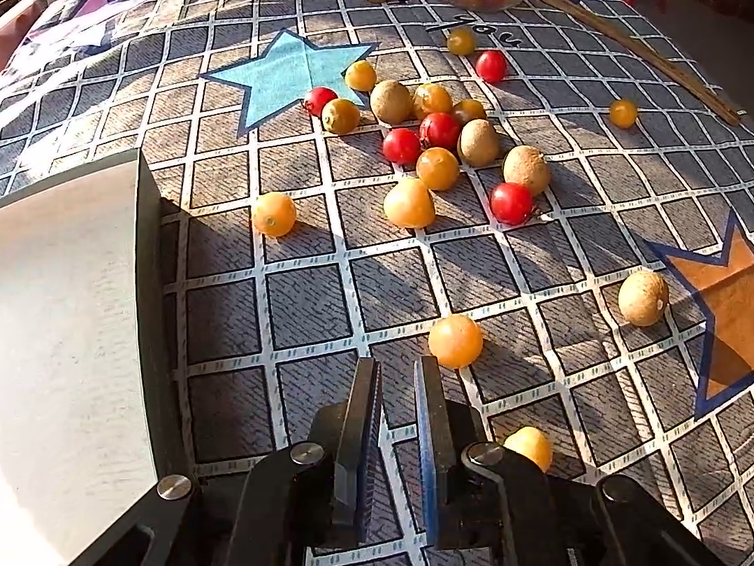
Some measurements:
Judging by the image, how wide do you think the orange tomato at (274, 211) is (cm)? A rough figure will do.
2 centimetres
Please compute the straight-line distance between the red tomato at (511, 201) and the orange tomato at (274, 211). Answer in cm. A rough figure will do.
11 centimetres
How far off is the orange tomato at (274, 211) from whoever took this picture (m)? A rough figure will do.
0.19 metres
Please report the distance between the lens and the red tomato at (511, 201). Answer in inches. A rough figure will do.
8 inches
